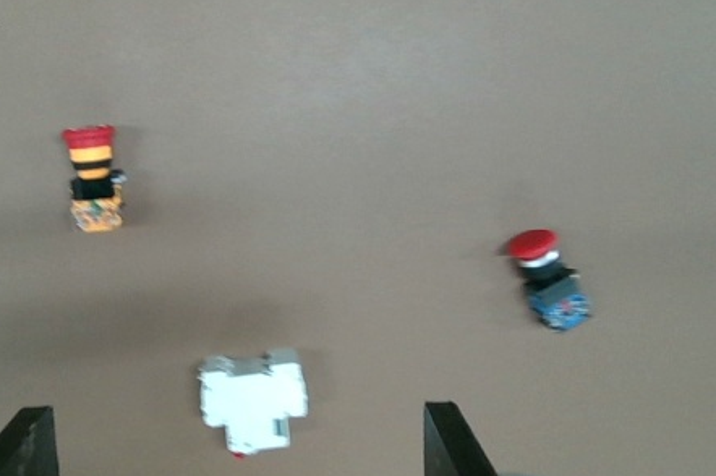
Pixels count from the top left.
In the photo, the red-capped button located at (530, 245) is found to the right of the gripper.
The red-capped button located at (530, 245) lies ahead of the gripper tips, along the gripper axis, by 327 mm.
